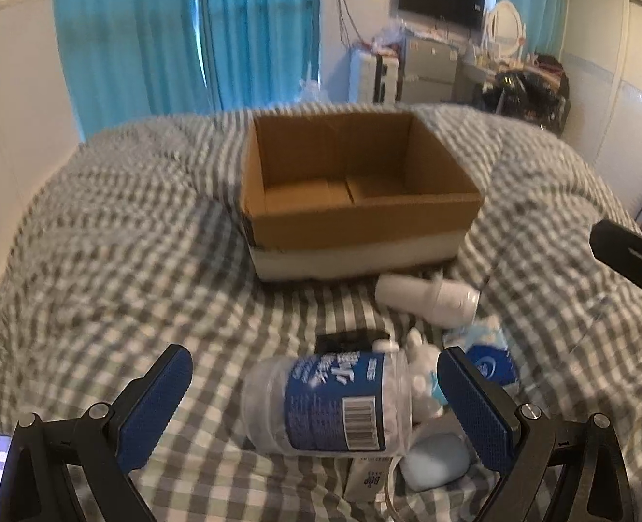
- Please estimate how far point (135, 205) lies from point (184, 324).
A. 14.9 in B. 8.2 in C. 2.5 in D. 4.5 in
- B
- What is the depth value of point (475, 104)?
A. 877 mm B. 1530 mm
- B
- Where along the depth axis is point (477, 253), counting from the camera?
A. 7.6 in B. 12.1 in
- B
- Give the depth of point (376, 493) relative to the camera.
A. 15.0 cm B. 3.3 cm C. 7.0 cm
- A
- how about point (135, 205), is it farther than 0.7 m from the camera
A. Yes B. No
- B
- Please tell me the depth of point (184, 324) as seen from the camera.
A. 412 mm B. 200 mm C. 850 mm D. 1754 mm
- B
